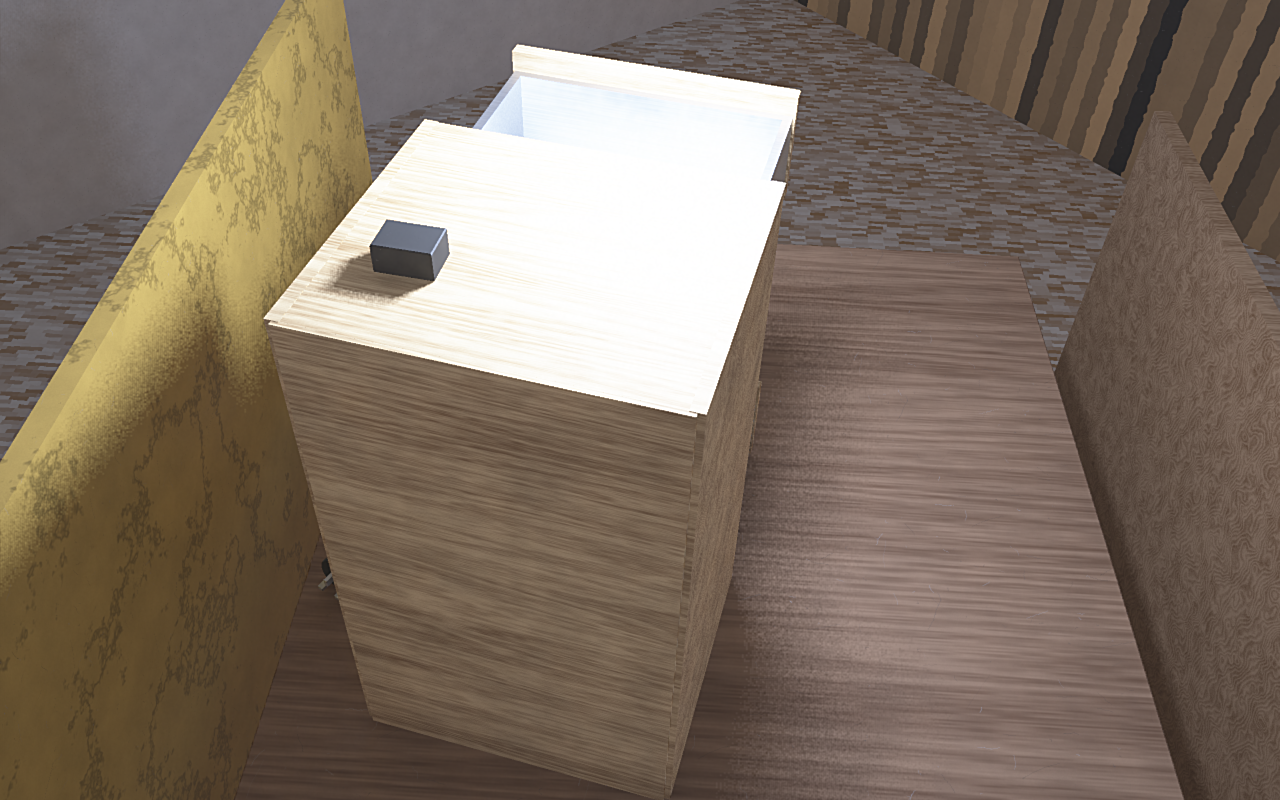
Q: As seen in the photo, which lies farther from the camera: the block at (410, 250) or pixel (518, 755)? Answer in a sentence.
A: Between the block at (410, 250) and pixel (518, 755), the greater distance from the camera belongs to pixel (518, 755).
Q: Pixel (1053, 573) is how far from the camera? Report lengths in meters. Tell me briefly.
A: Pixel (1053, 573) is at a depth of 1.199 metres.
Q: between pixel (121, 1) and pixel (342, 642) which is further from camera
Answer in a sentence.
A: Depth comparison of pixel (121, 1) and pixel (342, 642): the farther is pixel (121, 1).
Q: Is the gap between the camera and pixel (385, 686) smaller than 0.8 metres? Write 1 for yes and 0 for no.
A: 0
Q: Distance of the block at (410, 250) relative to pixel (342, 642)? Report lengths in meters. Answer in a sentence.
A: The Euclidean distance from pixel (342, 642) to the block at (410, 250) measures 0.523 metres.
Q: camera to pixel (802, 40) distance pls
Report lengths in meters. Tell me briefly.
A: Measured from the camera, pixel (802, 40) is 3.970 metres away.
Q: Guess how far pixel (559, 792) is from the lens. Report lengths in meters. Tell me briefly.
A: Pixel (559, 792) is at a depth of 1.010 metres.
